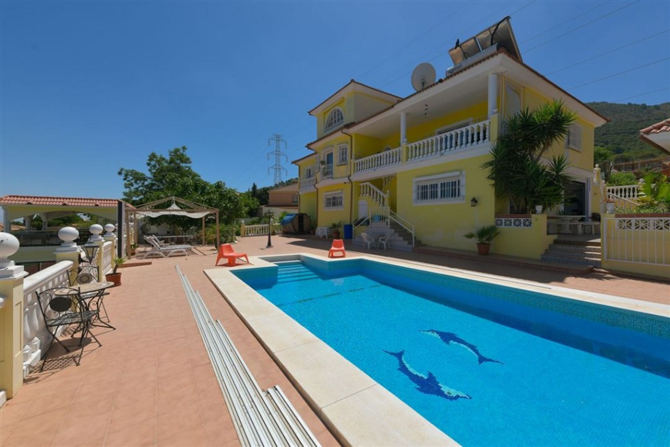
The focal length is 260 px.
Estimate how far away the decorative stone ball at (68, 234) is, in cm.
478.9
